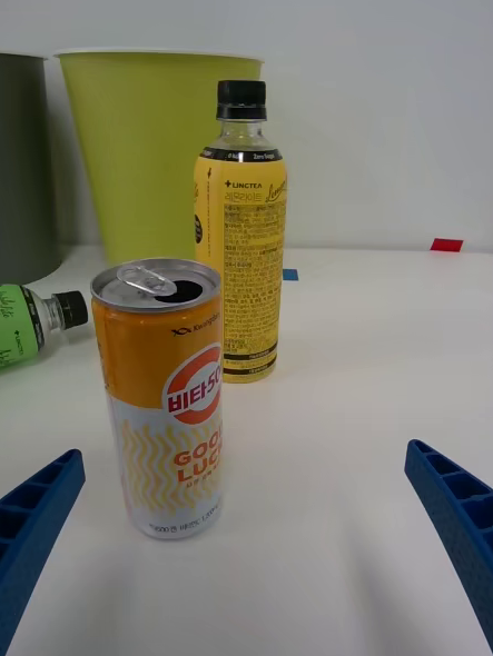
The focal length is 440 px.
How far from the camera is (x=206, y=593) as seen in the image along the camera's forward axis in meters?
0.199

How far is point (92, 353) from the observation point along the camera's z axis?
37.4cm

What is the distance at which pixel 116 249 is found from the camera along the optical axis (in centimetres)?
47.3

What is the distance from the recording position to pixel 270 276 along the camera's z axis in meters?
0.305

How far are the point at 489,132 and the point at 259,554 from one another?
1.938ft

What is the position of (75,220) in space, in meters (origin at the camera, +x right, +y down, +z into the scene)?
(-0.236, -0.148, 0.599)

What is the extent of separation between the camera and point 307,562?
0.702ft

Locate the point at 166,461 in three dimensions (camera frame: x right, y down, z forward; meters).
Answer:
(-0.035, 0.059, 0.191)

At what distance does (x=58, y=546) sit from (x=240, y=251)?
0.197 metres

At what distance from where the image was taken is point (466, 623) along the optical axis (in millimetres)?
190

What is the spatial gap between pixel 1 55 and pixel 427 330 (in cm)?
46.8

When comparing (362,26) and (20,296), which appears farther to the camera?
(362,26)

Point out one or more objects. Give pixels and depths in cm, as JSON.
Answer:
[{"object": "yellow-orange bottle", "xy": [239, 236], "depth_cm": 28.2}, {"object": "orange can", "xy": [167, 400], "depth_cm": 17.5}]

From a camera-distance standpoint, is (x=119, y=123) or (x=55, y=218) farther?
(x=55, y=218)

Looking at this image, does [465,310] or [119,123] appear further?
[465,310]

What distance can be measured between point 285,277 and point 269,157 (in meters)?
0.271

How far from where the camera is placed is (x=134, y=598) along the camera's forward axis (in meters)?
0.196

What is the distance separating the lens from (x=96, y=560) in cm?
21.1
